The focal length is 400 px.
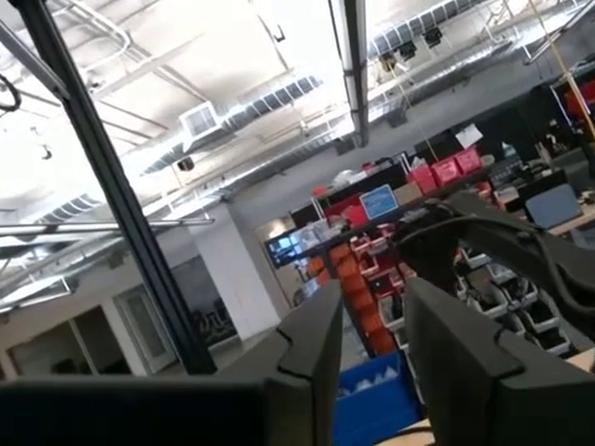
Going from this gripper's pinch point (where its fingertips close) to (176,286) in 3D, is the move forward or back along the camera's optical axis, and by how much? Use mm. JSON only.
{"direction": "forward", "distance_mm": 580}

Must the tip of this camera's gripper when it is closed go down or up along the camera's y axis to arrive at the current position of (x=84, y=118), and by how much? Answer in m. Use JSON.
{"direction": "up", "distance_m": 0.187}

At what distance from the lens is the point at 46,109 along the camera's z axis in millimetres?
2968

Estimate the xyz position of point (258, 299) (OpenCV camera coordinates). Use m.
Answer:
(-0.471, 0.953, 5.060)

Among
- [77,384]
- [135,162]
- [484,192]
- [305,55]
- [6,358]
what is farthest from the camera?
[6,358]

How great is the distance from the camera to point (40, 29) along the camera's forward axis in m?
0.67

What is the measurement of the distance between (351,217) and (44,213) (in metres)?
3.04

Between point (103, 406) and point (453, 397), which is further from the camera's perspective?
point (453, 397)

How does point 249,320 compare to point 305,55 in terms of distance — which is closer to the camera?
point 305,55

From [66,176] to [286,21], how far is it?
2.43 meters

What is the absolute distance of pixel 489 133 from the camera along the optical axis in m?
4.32

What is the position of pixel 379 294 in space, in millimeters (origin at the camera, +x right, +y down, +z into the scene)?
(514, 440, 2435)

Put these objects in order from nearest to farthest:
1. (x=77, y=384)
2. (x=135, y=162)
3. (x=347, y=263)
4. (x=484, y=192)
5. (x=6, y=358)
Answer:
1. (x=77, y=384)
2. (x=484, y=192)
3. (x=347, y=263)
4. (x=135, y=162)
5. (x=6, y=358)

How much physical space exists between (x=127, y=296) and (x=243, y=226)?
1573mm

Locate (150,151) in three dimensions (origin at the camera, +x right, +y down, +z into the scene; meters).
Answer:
(-1.381, -0.677, 3.936)

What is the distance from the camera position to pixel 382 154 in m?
4.60

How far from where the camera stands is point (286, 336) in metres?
0.07

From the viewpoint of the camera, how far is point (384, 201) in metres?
2.25

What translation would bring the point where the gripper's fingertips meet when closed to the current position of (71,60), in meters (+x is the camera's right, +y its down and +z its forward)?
(-0.388, -0.286, 0.580)

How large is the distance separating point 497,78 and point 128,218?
4708 millimetres

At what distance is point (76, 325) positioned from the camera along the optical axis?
4823 mm

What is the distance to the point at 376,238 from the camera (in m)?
2.40

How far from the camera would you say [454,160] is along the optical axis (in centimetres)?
223.7

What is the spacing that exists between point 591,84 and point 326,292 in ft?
16.74

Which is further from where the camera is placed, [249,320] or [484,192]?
[249,320]

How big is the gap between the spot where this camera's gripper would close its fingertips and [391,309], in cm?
232.5

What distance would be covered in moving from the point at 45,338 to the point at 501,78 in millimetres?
5992
